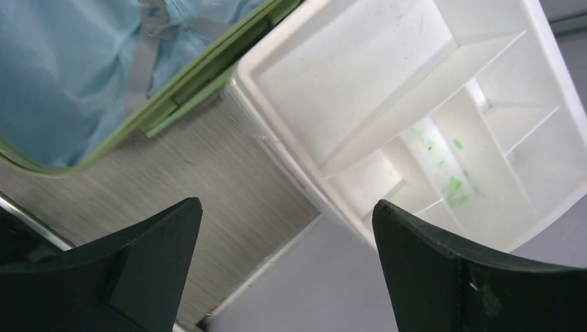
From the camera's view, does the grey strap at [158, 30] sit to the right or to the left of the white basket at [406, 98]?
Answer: left
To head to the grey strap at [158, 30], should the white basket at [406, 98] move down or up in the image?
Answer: up
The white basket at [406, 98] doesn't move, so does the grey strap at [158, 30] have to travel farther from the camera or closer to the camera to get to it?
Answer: closer
